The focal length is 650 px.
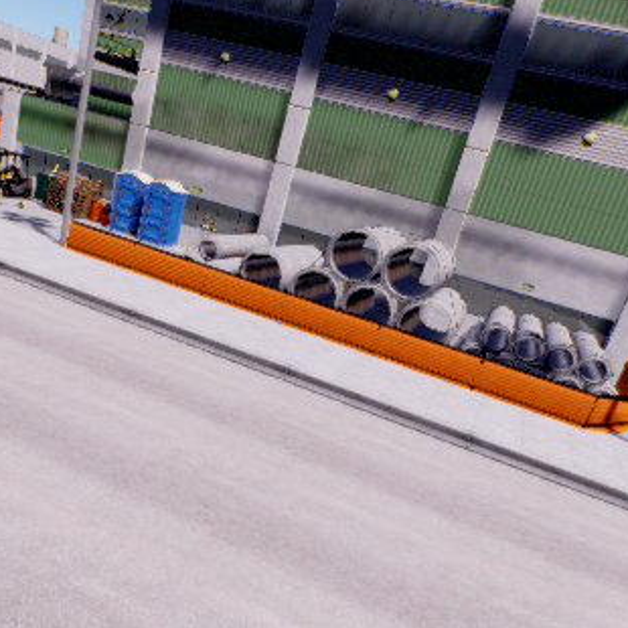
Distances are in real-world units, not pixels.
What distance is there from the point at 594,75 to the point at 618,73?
844 mm

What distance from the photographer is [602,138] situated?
27409 mm

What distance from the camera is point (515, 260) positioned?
94.3ft

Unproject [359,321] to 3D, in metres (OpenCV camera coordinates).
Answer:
(1.38, 0.33, 21.40)

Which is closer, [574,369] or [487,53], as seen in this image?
[574,369]

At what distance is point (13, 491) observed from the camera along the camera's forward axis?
8.84 meters

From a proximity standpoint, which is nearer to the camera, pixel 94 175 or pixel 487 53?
pixel 487 53

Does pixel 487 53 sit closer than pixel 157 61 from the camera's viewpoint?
Yes

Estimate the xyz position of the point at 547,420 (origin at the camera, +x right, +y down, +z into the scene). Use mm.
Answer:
(6820, 3250, 19734)

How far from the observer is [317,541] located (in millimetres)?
9962

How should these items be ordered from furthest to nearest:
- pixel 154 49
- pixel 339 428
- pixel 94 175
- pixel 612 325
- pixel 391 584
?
pixel 94 175
pixel 154 49
pixel 612 325
pixel 339 428
pixel 391 584

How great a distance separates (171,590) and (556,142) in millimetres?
25153

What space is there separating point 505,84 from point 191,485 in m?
23.1

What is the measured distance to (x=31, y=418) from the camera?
1114 cm

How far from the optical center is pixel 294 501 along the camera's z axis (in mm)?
11021

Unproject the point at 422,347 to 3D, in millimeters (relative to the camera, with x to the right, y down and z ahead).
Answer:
(3312, 1156, 20870)

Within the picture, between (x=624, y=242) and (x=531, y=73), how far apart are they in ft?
24.9

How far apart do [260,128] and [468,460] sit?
68.4 feet

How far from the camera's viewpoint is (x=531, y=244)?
28.5 meters

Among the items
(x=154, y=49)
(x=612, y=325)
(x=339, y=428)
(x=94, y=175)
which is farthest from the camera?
(x=94, y=175)

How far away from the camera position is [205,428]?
42.3ft

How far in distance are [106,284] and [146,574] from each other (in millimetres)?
14333

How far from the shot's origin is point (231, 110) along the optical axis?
3156cm
